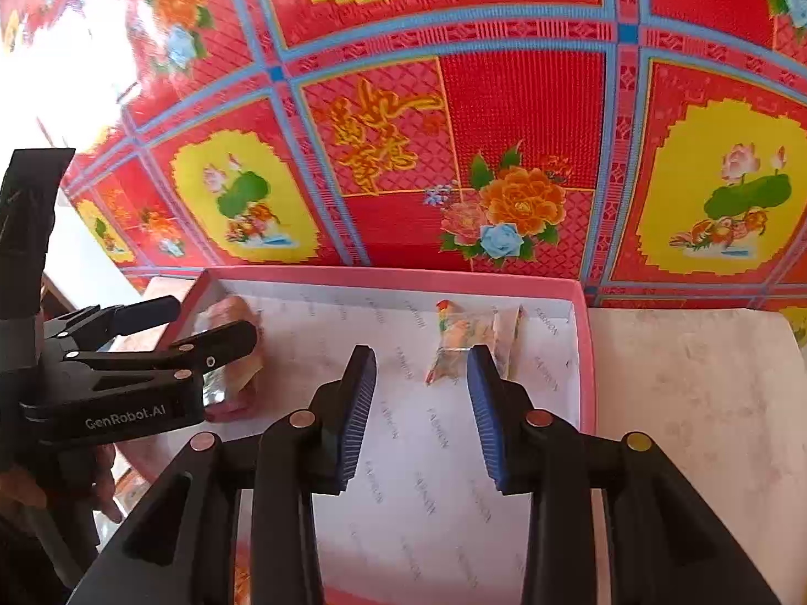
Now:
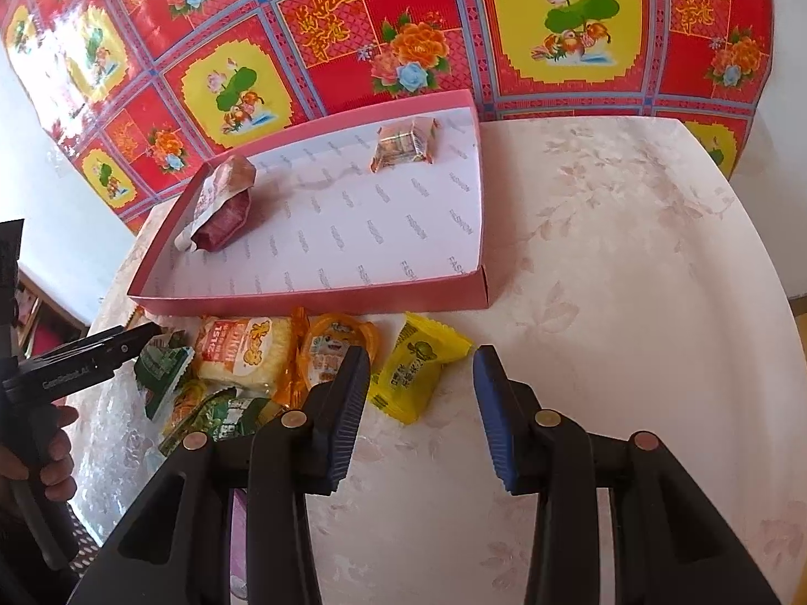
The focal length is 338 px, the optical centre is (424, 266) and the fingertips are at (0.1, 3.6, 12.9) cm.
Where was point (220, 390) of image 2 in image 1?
out of view
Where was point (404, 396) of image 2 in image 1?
out of view
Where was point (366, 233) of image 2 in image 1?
[414, 492]
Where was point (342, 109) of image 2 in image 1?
[391, 261]
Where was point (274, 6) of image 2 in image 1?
[294, 90]
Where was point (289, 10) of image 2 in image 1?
[320, 101]
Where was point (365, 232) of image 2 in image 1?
[412, 490]
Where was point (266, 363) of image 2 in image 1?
out of view
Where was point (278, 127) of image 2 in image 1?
[300, 257]
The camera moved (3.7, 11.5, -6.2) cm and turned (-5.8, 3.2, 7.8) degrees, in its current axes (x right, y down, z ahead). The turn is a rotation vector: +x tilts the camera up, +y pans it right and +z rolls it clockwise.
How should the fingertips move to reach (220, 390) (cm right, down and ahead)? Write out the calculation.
Match in image 1: out of view, so can't triangulate
Estimated depth ~ 15.6 cm
Right of the camera ~ -11.5 cm
Down from the camera ~ 7.0 cm
From the fingertips = (right, down, depth) - fingertips = (-11.5, 7.0, 15.6) - (0.1, 3.6, 12.9) = (-11.6, 3.4, 2.7) cm
Between the fingers? no
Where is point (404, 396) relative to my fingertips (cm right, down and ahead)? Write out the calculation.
Match in image 1: out of view, so can't triangulate
Estimated depth ~ 13.1 cm
Right of the camera ~ -0.8 cm
Down from the camera ~ 5.3 cm
From the fingertips = (right, down, depth) - fingertips = (-0.8, 5.3, 13.1) - (0.1, 3.6, 12.9) = (-0.9, 1.7, 0.2) cm
Between the fingers? maybe
